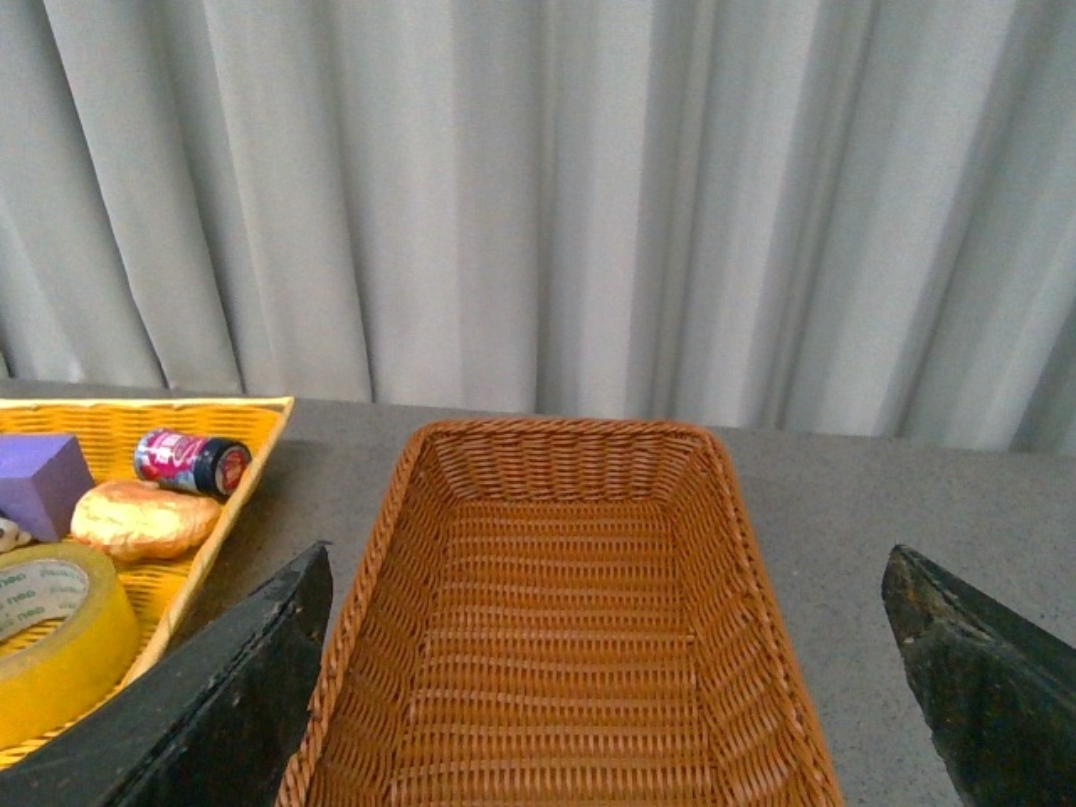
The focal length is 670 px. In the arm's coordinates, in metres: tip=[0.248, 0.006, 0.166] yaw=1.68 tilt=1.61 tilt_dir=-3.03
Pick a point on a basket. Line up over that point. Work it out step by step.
Basket: pixel (555, 441)
Spot straight below the gripper: below the picture
Error right in the picture ~ 0.001 m
Error up in the picture ~ 0.385 m
Picture right, in the arm's axes = (cos(yaw), sin(yaw)) = (cos(1.68), sin(1.68)) = (-0.109, 0.994)
Picture up, in the arm's axes = (-sin(yaw), cos(yaw)) = (-0.994, -0.109)
Move = error right * picture right + error up * picture up = 0.001 * (-0.109, 0.994) + 0.385 * (-0.994, -0.109) = (-0.383, -0.041) m
New position = tip + move = (0.248, 0.006) + (-0.383, -0.041) = (-0.135, -0.035) m
Length of the move = sqrt((-0.383)**2 + (-0.041)**2) = 0.385 m
Lined up before the move (within 0.02 m)? 0.385 >= 0.02, so no
